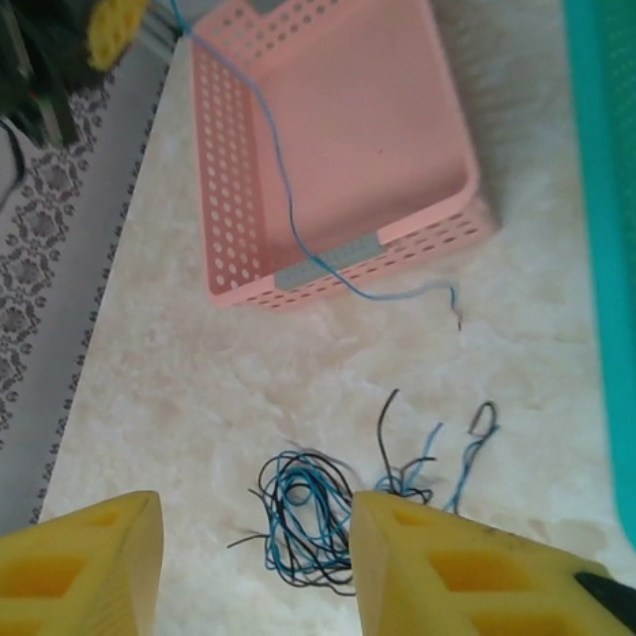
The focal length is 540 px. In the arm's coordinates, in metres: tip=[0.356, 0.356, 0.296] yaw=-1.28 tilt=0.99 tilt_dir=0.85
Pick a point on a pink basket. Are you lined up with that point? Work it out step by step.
Pink basket: at (451, 105)
Spot straight below the gripper: (571, 502)
Gap right in the picture ≈ -0.009 m
Gap up in the picture ≈ 0.225 m
Picture right, in the arm's axes = (cos(yaw), sin(yaw)) = (cos(-1.28), sin(-1.28)) = (0.287, -0.958)
Picture up, in the arm's axes = (-sin(yaw), cos(yaw)) = (0.958, 0.287)
Move = gap right × picture right + gap up × picture up = -0.009 × (0.287, -0.958) + 0.225 × (0.958, 0.287) = (0.213, 0.073) m
Target = tip + move = (0.356, 0.356) + (0.213, 0.073) = (0.569, 0.429) m
Distance to move = √(0.213² + 0.073²) = 0.225 m
Lined up (within 0.02 m)? 0.225 ≥ 0.02, so no
